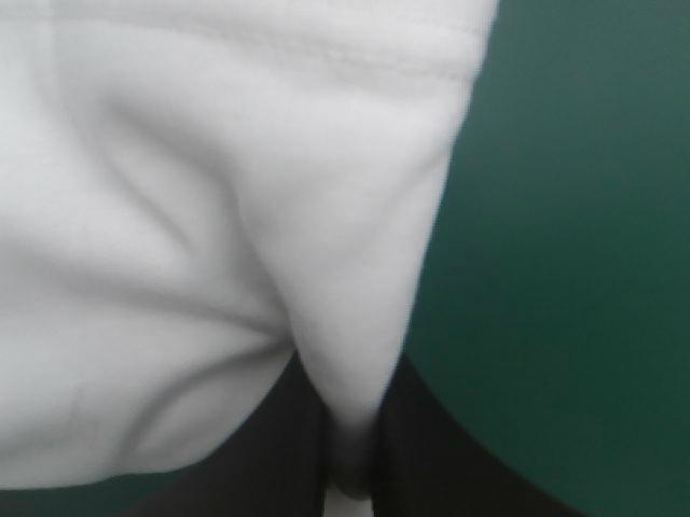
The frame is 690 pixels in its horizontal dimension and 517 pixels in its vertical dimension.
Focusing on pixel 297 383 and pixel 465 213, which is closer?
pixel 297 383

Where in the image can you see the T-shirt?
(216,248)

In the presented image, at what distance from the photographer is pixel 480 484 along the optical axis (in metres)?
0.066

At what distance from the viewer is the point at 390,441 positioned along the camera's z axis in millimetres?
78

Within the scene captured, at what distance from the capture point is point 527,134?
15.6 cm

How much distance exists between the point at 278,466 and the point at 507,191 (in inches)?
4.58

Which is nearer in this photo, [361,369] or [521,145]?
[361,369]

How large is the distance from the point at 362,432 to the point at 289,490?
0.036 m

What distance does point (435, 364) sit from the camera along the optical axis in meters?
0.180

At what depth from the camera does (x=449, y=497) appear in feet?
0.207

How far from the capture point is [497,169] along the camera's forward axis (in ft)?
0.521

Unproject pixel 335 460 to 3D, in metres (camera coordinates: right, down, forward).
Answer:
(-0.001, 0.044, 0.104)

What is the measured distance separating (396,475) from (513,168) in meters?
0.112

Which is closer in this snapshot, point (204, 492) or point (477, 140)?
point (204, 492)

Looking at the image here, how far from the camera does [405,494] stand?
0.063 m

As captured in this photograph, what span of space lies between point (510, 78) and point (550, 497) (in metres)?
0.117

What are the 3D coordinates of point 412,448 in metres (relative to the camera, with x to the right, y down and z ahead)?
(0.010, 0.030, 0.075)

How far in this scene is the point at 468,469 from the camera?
70 mm
